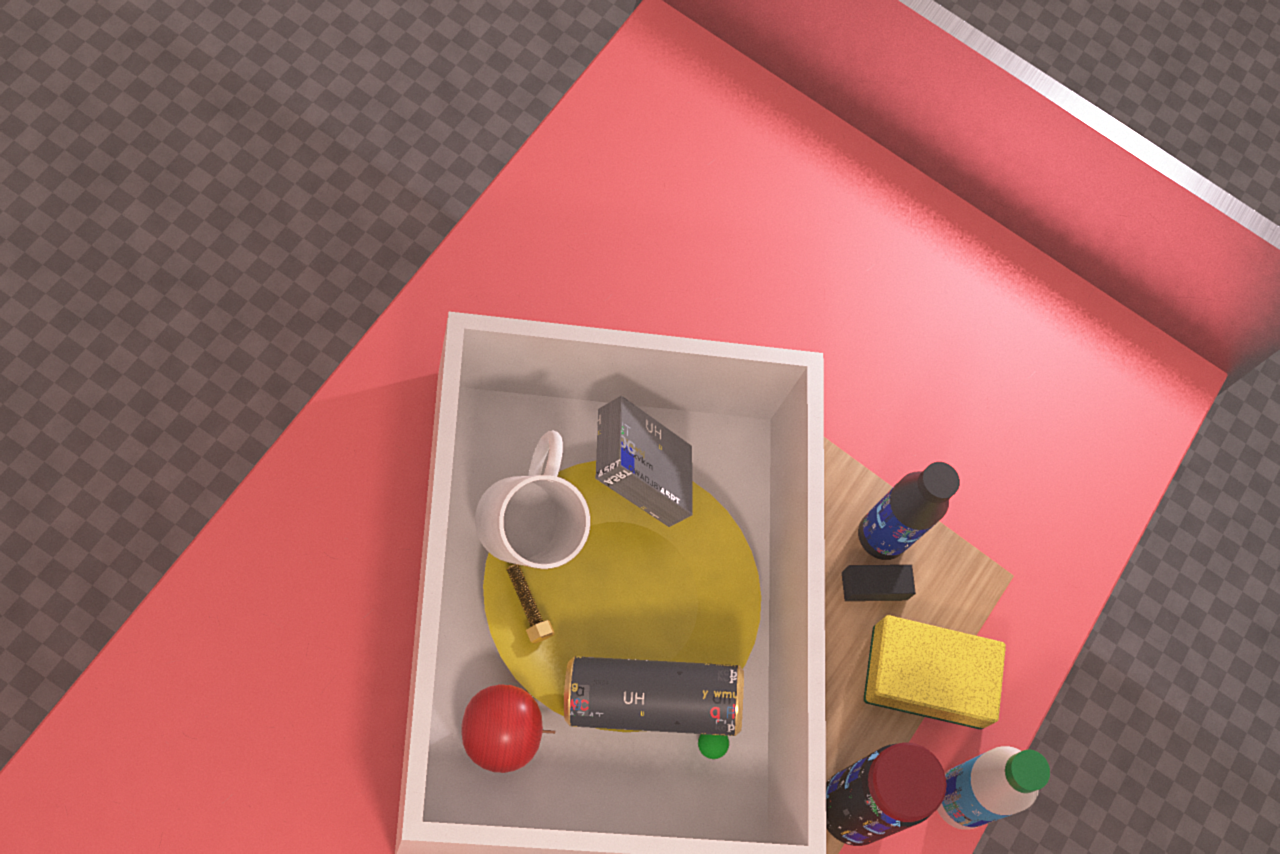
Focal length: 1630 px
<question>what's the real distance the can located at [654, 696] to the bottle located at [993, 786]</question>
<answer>0.9 ft.</answer>
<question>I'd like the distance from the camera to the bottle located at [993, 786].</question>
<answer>4.0 ft.</answer>
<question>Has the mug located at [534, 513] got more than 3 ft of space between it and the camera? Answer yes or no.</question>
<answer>Yes.</answer>
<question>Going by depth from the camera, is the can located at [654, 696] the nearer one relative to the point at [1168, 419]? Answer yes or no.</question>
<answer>Yes.</answer>
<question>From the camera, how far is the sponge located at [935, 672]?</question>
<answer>4.3 ft.</answer>
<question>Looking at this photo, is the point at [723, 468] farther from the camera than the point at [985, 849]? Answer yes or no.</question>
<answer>No.</answer>
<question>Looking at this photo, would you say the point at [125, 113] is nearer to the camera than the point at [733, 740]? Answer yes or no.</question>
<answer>No.</answer>
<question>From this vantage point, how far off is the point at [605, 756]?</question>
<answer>4.2 ft.</answer>
